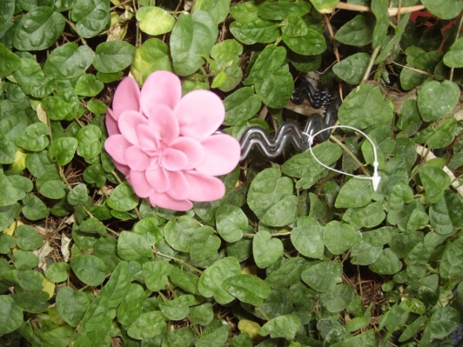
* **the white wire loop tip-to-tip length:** 5 cm.
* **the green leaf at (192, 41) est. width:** 2 cm.
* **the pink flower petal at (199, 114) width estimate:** 3 cm.
